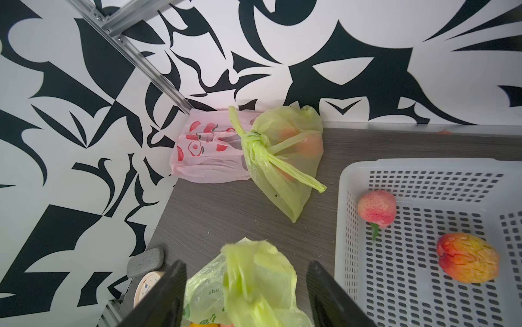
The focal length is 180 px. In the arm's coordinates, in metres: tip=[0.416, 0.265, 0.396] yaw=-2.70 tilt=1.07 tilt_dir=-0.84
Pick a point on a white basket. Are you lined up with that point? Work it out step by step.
White basket: at (341, 226)
Going straight down, the gripper lands at: (336, 279)
Gap right in the picture ≈ 0.037 m
Gap up in the picture ≈ 0.071 m
Picture right, in the arm's axes = (cos(yaw), sin(yaw)) = (cos(-2.70), sin(-2.70)) = (-0.904, -0.427)
Picture up, in the arm's axes = (-sin(yaw), cos(yaw)) = (0.427, -0.904)
Move = gap right × picture right + gap up × picture up = 0.037 × (-0.904, -0.427) + 0.071 × (0.427, -0.904) = (-0.003, -0.080) m
Target = tip + move = (0.416, 0.265) + (-0.003, -0.080) = (0.413, 0.185) m
Length of the move = √((-0.003)² + (-0.080)²) = 0.080 m
Lined up (within 0.02 m)? 0.080 ≥ 0.02, so no
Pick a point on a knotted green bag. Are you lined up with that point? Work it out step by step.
Knotted green bag: at (282, 158)
Going straight down, the gripper lands at: (336, 279)
Gap right in the picture ≈ -0.048 m
Gap up in the picture ≈ 0.205 m
Picture right, in the arm's axes = (cos(yaw), sin(yaw)) = (cos(-2.70), sin(-2.70)) = (-0.904, -0.427)
Picture up, in the arm's axes = (-sin(yaw), cos(yaw)) = (0.427, -0.904)
Move = gap right × picture right + gap up × picture up = -0.048 × (-0.904, -0.427) + 0.205 × (0.427, -0.904) = (0.131, -0.165) m
Target = tip + move = (0.416, 0.265) + (0.131, -0.165) = (0.547, 0.100) m
Length of the move = √(0.131² + (-0.165)²) = 0.211 m
Lined up (within 0.02 m)? 0.211 ≥ 0.02, so no
